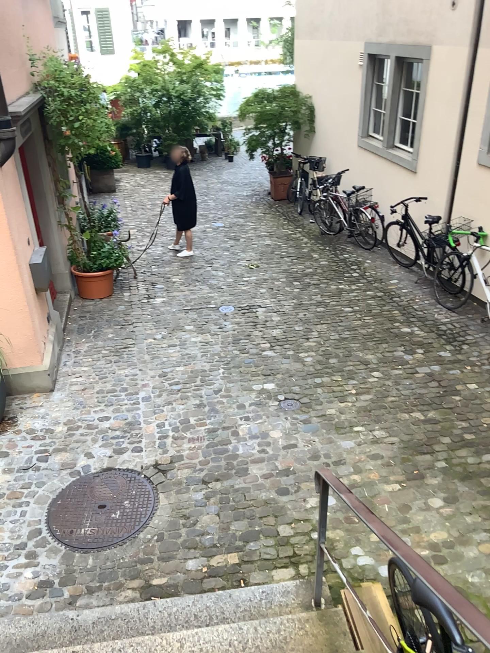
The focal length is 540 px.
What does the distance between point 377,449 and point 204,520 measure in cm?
140

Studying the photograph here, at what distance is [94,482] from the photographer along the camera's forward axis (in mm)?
3820

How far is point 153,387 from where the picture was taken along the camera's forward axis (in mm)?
4879

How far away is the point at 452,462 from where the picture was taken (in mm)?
3840

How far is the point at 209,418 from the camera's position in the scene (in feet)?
14.6

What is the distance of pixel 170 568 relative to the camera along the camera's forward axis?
313 cm

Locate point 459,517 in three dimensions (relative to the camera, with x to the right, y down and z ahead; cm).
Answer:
(134, 123, 338)

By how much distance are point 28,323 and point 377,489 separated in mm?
3080

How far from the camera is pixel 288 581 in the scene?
2.97 meters

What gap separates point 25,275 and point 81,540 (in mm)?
2223

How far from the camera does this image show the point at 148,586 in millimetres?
3014

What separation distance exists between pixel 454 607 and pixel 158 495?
108 inches

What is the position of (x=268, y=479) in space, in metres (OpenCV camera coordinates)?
(0.17, 1.12, 3.78)

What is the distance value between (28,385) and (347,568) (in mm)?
3261

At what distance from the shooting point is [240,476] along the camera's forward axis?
12.5 feet

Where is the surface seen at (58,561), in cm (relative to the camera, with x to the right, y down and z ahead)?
(-110, 143, 321)

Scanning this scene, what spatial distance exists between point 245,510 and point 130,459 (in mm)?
1002

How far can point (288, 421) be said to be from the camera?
4.38 metres
